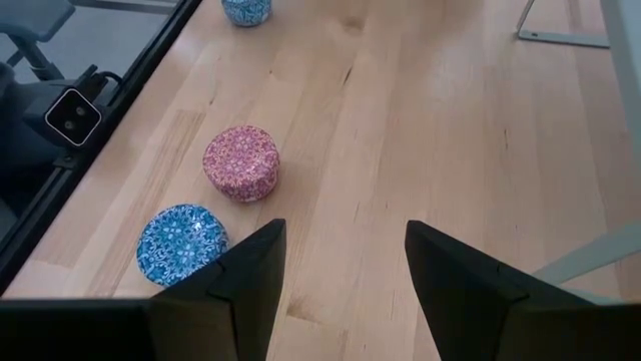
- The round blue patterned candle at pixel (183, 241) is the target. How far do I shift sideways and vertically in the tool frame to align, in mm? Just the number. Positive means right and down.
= [-109, 70]
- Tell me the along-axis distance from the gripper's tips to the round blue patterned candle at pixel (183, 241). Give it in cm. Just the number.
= 10.9
